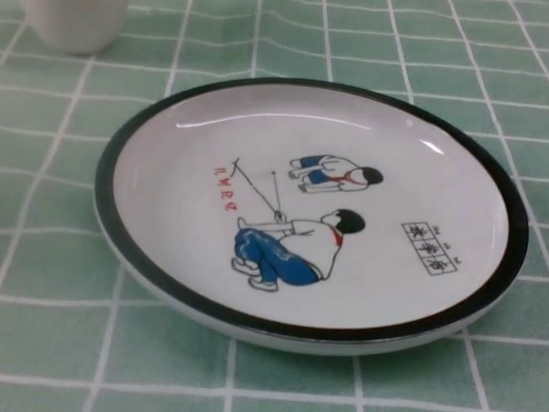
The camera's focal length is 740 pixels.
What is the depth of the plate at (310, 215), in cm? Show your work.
Physical span ≈ 18.9 cm
Edges: (95, 190), (526, 244)
Span in pixels = √((526 - 95)² + (244 - 190)²) = 434 px
Depth = focal length · physical span / span in pixels = 740 · 18.9 / 434 = 32.2 cm
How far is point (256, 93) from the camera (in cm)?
39.8
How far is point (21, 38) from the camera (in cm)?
45.0
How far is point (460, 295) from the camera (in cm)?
30.6
